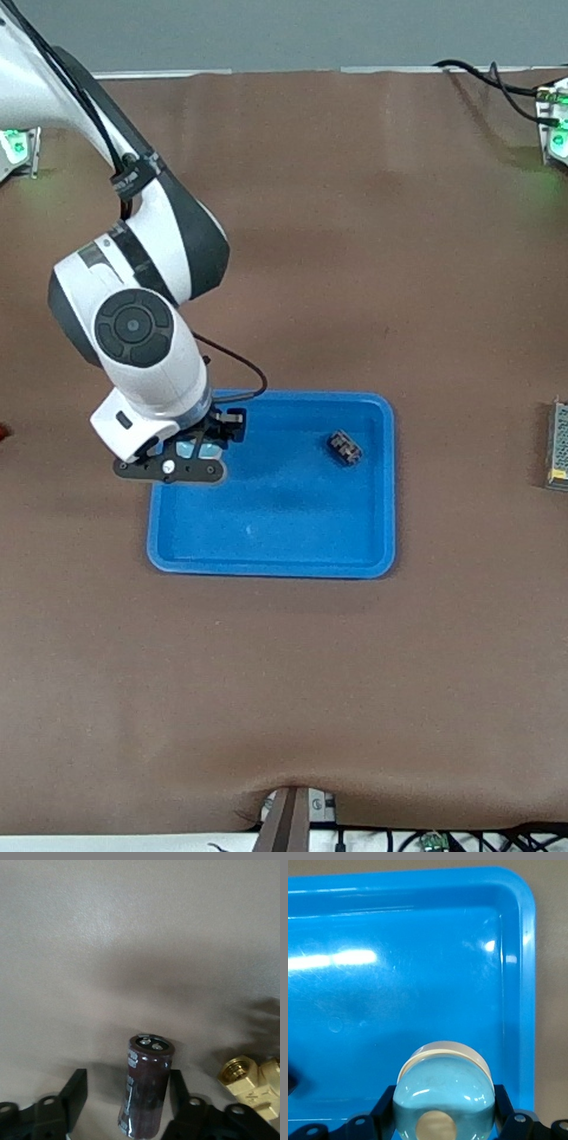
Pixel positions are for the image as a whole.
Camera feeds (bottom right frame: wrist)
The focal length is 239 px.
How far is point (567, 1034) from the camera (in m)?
0.243
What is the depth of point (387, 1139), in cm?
12.8
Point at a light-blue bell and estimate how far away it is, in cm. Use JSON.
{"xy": [442, 1087], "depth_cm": 11.7}
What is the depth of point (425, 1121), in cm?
11.3
